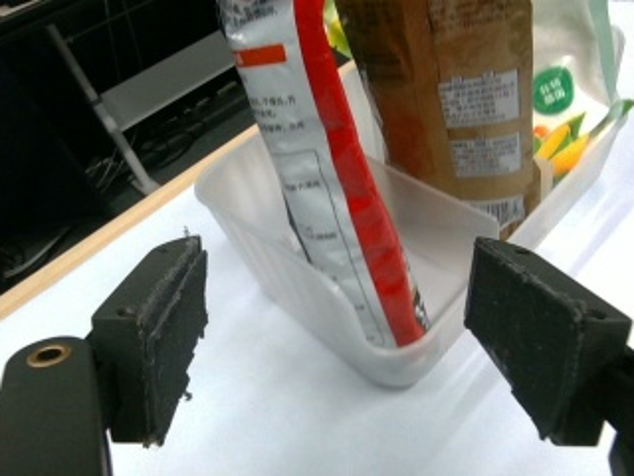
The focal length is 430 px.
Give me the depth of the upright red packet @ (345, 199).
14.4 cm
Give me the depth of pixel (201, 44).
163.2 cm
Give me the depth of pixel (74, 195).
134.4 cm
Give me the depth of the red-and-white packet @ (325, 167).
13.8 cm
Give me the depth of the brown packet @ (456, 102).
18.3 cm
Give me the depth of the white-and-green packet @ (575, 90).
24.4 cm
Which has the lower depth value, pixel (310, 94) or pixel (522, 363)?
Pixel (522, 363)
